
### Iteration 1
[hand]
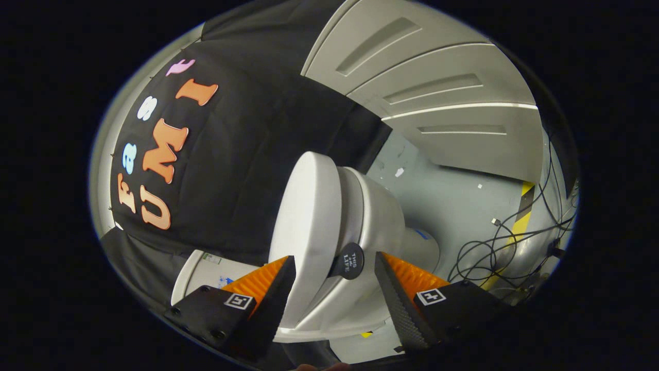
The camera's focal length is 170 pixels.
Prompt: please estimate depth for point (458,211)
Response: Close to 44.3 cm.

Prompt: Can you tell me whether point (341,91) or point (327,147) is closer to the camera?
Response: Point (341,91) is closer to the camera.

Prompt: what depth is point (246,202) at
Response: Roughly 86.6 cm from the viewpoint.

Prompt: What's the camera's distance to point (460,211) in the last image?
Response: Close to 43.8 cm.

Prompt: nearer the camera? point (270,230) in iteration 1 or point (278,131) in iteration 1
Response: Looks like point (278,131) in iteration 1.


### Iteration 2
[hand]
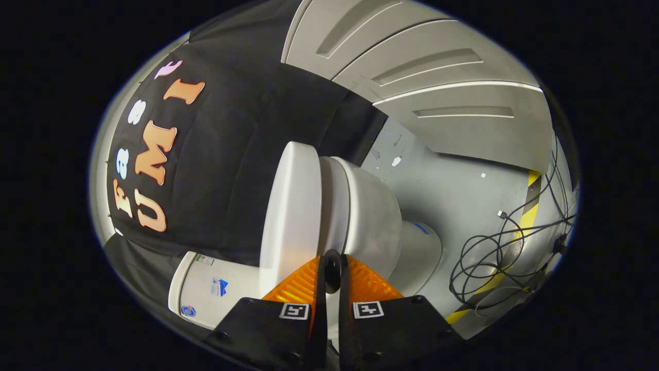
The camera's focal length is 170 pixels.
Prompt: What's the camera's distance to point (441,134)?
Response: I'd say 34.0 cm.

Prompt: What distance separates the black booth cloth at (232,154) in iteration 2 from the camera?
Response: 72.5 cm, roughly.

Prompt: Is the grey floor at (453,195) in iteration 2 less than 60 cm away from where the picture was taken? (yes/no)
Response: yes

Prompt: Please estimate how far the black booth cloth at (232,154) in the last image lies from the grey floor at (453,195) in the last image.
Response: I'd say 96.8 cm.

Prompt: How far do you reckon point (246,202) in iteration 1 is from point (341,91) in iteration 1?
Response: roughly 80.7 cm

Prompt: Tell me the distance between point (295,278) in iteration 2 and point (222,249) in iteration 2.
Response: Roughly 113.1 cm in a straight line.

